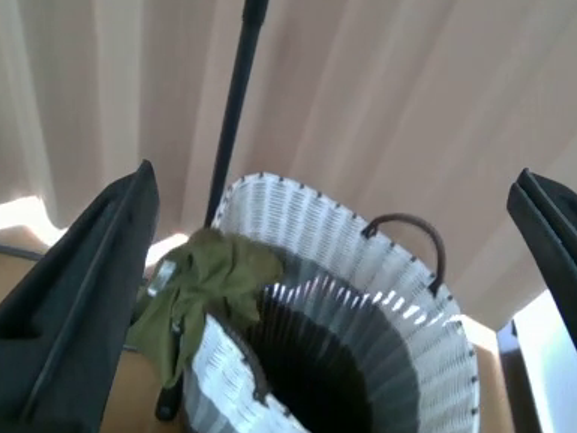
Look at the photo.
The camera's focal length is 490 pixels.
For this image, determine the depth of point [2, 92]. Around 87.2 cm.
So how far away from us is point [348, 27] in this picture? 77.7 cm.
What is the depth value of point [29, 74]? 82.8 cm.
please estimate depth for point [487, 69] I'd say 79.1 cm.
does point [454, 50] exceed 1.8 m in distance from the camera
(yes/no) no
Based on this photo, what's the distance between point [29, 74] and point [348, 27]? About 54.4 cm apart.
